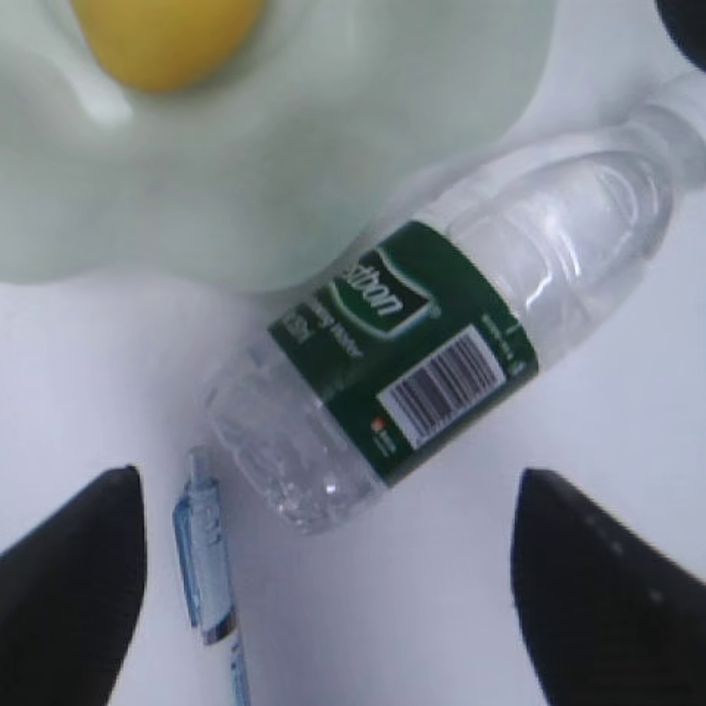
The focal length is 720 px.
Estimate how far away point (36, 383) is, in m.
0.229
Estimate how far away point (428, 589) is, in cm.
25.2
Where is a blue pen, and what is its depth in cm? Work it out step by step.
Pixel: (199, 521)
Edge pixels: (184, 582), (230, 575)
Size in the image = √((230 - 184)² + (582 - 575)²) = 47 px
Physical size ≈ 1.5 cm
Distance = focal length · physical size / size in the image = 720 · 1.5 / 47 = 23.0 cm
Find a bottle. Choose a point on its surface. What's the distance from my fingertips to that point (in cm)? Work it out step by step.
Where the fingertips would meet: at (325, 514), depth ≈ 12.0 cm
Bottle: at (522, 258), depth ≈ 19.1 cm
Ahead = object depth - fingertip depth = 19.1 - 12.0 = 7.1 cm
Right of the fingertips ≈ 5.3 cm
Down from the fingertips ≈ -4.9 cm
Distance = √(ahead² + right² + down²) = √(7.1² + 5.3² + (-4.9)²) = 10.1 cm
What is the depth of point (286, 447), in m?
0.188
